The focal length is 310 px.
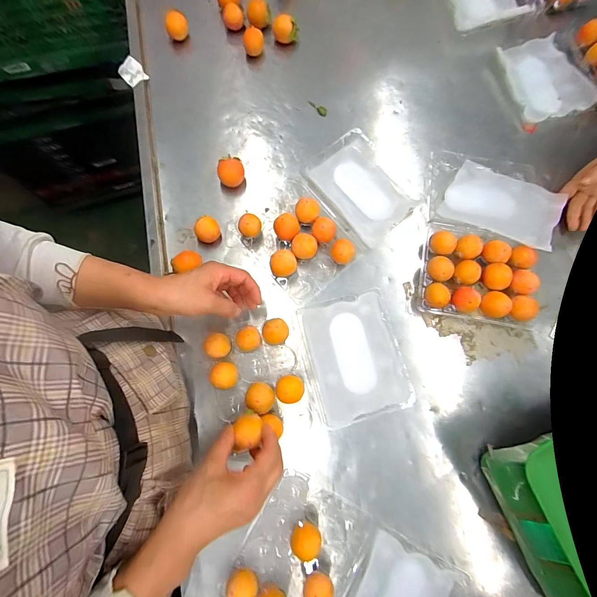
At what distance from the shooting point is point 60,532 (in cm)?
20.1

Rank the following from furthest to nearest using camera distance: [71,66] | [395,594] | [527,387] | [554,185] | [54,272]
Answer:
[71,66], [554,185], [527,387], [395,594], [54,272]

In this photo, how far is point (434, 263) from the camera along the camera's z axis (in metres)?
0.509

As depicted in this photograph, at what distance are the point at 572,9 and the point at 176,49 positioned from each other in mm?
811

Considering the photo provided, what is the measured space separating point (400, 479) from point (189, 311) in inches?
16.02

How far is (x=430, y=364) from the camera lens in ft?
1.688

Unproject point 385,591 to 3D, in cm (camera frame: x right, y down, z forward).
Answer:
(12.2, 40.9, 43.6)

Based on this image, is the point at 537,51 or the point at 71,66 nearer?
the point at 537,51

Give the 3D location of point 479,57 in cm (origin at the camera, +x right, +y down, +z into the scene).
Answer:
(36.4, -48.6, 63.1)

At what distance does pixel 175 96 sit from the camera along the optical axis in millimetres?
609

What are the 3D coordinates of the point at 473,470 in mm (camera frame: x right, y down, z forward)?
(273, 268, 488)

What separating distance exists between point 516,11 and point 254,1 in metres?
0.515

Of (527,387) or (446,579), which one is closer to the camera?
(446,579)

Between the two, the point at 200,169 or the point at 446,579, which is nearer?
the point at 446,579

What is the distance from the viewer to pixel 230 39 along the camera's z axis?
63.5 cm

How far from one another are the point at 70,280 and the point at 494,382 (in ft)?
2.013

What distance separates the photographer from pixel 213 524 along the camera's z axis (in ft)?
1.050

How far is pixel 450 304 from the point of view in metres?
0.511

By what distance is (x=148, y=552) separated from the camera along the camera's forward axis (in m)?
0.295

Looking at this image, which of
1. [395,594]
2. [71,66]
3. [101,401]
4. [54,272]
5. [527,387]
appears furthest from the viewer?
[71,66]

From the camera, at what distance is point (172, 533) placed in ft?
1.001

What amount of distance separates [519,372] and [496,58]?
0.614 meters

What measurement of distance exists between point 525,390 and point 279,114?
0.653m
